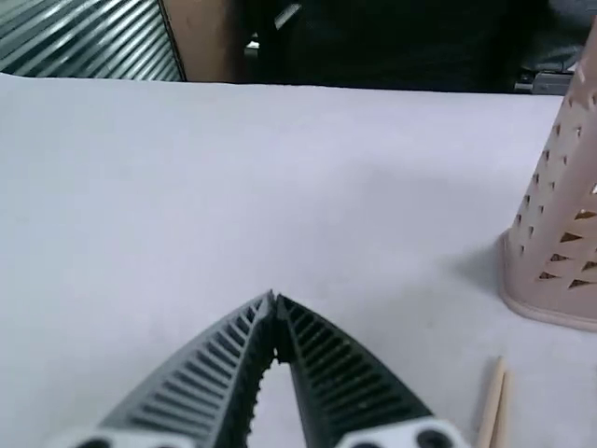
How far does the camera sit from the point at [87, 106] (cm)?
~49.5 cm
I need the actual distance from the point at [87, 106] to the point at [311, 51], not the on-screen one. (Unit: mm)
~412 mm
